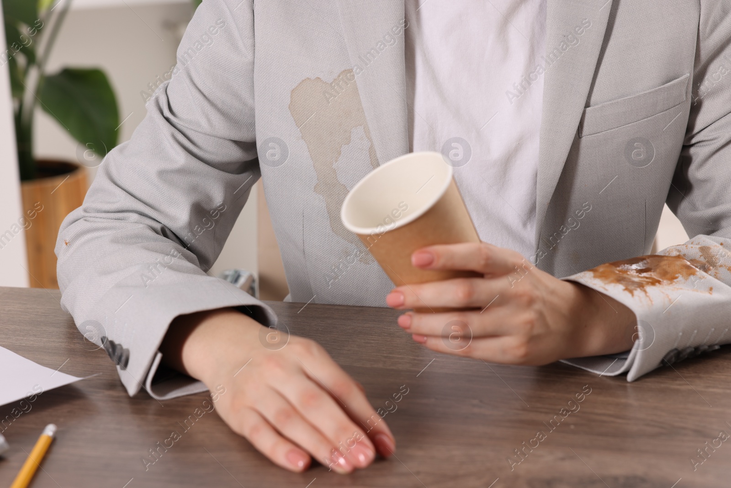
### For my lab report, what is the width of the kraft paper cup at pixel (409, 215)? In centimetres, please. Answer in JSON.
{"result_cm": 9.1}

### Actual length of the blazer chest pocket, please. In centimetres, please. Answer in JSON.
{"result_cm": 9.5}

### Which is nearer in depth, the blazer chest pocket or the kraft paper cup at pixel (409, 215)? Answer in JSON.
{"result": "kraft paper cup"}

